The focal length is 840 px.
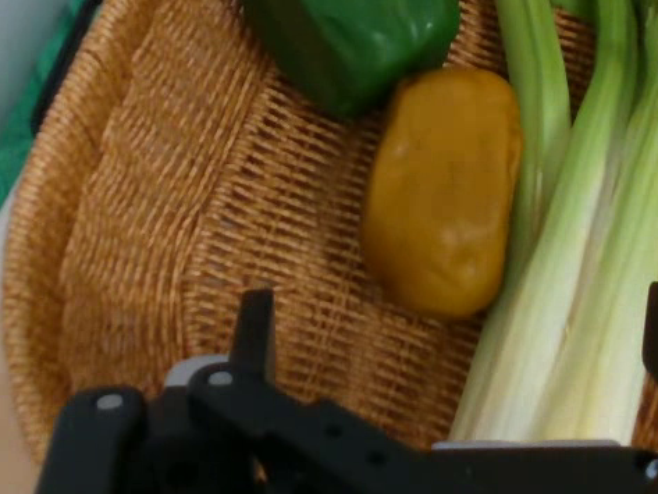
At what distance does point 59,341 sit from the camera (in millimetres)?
260

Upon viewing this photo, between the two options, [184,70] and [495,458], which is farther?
[184,70]

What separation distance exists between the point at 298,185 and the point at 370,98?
49 millimetres

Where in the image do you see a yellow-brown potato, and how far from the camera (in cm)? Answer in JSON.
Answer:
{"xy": [444, 191], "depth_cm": 28.2}

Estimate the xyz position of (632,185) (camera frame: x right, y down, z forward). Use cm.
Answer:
(10.4, -2.1, 29.2)

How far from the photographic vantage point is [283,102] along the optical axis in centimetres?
34.3

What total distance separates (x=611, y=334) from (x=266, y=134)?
15.3 centimetres

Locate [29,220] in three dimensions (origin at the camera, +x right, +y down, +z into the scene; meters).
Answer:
(-0.089, -0.008, 0.252)

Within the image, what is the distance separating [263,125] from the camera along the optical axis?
1.108 feet

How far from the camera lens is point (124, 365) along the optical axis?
293 millimetres

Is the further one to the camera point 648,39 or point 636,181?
point 648,39

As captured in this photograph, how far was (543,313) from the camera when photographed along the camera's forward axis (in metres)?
0.277

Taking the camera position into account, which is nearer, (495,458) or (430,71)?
(495,458)

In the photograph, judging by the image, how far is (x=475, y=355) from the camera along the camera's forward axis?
0.295 m

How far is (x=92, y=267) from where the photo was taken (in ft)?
0.945

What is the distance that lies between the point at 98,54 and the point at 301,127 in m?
0.097

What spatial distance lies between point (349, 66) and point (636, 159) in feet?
0.346

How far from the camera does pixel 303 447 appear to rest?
11.3cm
